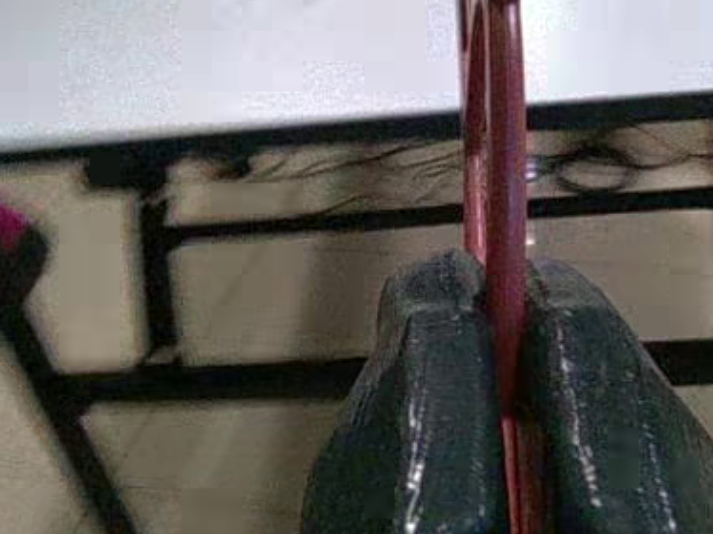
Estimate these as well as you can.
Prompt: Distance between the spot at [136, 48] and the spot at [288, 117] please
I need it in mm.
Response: 156

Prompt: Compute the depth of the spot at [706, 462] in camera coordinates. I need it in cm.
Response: 6.2

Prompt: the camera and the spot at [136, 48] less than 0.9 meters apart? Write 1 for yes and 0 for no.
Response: 1

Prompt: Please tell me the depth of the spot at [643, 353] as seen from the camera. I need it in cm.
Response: 7.1

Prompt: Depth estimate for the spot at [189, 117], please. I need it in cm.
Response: 39.7

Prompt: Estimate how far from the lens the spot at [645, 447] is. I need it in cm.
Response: 6.1

